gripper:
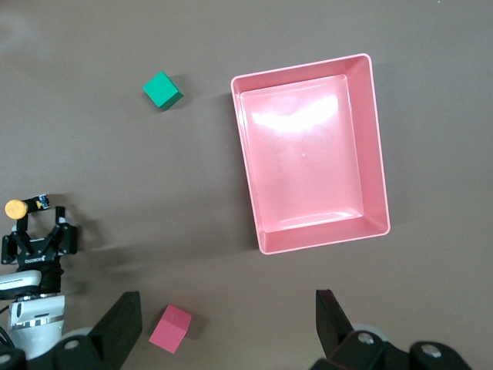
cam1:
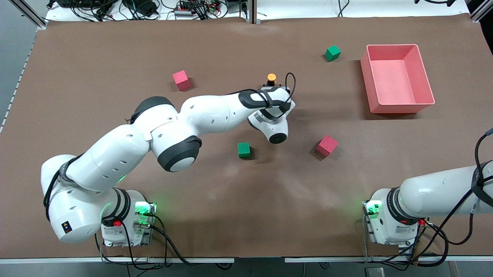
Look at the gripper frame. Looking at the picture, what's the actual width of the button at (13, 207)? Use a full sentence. The physical width of the button at (13, 207) comes out to 4.1 centimeters.
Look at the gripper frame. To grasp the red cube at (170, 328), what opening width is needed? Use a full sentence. The estimated width of the red cube at (170, 328) is 6.3 centimeters.
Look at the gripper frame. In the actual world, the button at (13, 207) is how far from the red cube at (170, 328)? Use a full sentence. distance from the button at (13, 207) to the red cube at (170, 328) is roughly 38.4 centimeters
